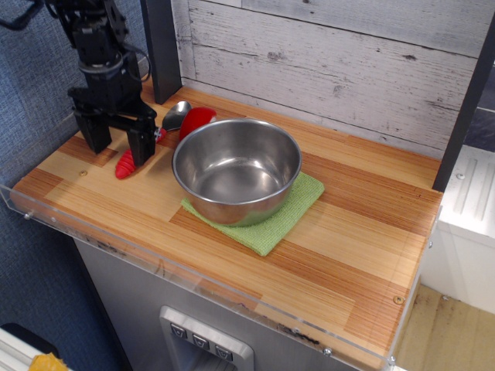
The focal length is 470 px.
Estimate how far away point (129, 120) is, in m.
0.465
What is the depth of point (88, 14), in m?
0.418
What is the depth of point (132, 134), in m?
0.453
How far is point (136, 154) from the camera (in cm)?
47.1
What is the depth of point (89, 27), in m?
0.399
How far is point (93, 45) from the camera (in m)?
0.405
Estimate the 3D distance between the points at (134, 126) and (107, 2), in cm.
11.6
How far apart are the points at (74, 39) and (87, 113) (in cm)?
9.0
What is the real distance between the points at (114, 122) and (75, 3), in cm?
13.3
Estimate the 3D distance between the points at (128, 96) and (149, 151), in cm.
6.3
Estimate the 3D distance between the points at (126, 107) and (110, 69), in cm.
4.4
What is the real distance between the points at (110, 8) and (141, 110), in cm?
9.5
